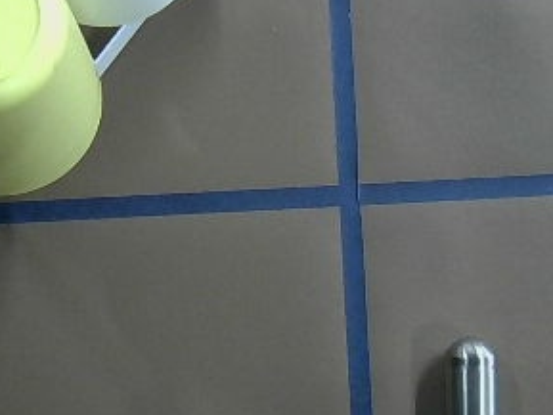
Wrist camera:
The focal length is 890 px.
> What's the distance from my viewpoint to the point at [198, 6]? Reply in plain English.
It's 41.8 cm away.
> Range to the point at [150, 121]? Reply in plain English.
Maybe 41.4 cm.
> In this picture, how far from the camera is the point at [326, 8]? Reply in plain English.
Estimated at 41.5 cm.
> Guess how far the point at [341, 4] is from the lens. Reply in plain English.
The point at [341, 4] sits about 41.5 cm away.
